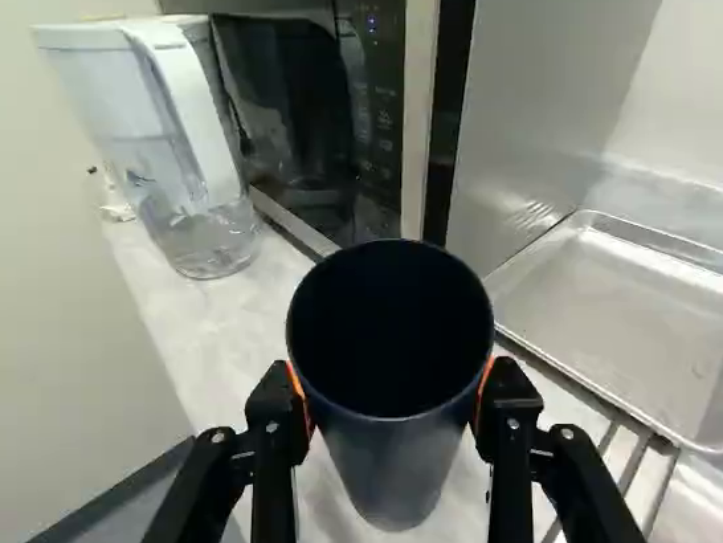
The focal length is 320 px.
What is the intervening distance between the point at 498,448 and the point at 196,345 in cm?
34.4

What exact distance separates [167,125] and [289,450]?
31.0 centimetres

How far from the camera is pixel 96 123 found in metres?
0.315

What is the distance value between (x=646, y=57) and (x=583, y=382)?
0.448m

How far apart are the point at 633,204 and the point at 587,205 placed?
0.061 metres

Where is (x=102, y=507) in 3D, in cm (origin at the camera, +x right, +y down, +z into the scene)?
(-79.5, 72.8, 98.0)

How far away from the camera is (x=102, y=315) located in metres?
0.789

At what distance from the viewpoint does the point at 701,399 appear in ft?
0.788

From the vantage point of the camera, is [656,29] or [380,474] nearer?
[380,474]

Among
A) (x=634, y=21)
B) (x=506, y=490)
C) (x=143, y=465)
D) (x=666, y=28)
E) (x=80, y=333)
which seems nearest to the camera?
(x=506, y=490)

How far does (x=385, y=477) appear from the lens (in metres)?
0.124

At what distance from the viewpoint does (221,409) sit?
0.296 metres

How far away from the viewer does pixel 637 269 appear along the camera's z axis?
0.399 metres

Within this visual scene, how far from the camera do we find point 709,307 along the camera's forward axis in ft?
1.088

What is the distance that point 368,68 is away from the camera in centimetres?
21.3

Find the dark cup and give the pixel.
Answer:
(393, 466)

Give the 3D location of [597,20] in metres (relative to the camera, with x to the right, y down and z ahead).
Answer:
(0.199, -0.212, 0.256)

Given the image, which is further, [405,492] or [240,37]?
[240,37]
